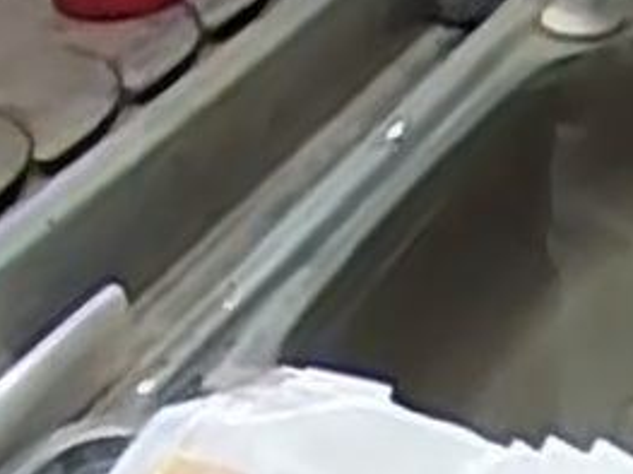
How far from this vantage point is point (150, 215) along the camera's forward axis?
0.835 metres

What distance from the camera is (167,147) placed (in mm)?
840

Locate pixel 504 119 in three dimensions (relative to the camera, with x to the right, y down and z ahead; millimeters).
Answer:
(88, -56, 909)

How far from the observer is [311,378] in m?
0.674

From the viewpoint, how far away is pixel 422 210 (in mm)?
922

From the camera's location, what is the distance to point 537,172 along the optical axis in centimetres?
95.5

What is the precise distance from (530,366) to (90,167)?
0.345m

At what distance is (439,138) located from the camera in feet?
2.942

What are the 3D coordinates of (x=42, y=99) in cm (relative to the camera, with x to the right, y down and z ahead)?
(-13.4, -6.7, 91.9)

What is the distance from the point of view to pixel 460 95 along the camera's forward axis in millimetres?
923

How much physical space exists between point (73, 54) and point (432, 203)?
20.3 cm

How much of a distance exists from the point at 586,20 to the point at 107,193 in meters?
0.291

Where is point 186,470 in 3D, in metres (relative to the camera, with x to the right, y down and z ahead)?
(-0.044, 0.078, 0.641)

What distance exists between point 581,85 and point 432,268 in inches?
4.61

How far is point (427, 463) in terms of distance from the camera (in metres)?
0.620

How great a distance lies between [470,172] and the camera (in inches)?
36.08

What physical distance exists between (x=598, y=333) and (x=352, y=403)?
1.292 ft

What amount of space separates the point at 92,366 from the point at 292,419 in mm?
97
